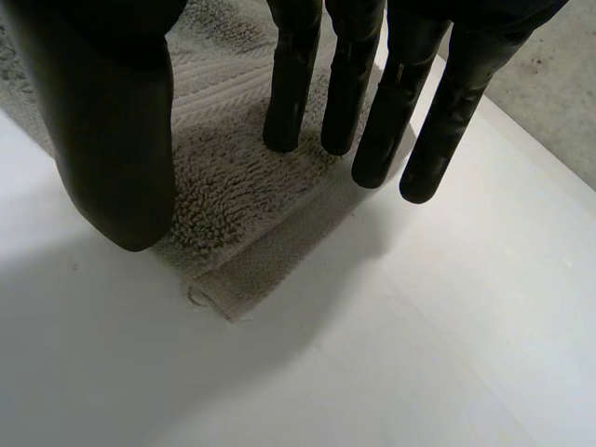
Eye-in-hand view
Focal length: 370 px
- From the camera, how far is the spot at pixel column 498, row 83?
- 56.9 cm.
- Find the depth of the spot at pixel column 580, row 204.
- 49.2 cm.
- Quick one: depth of the spot at pixel column 554, row 90?
- 52.9 cm.
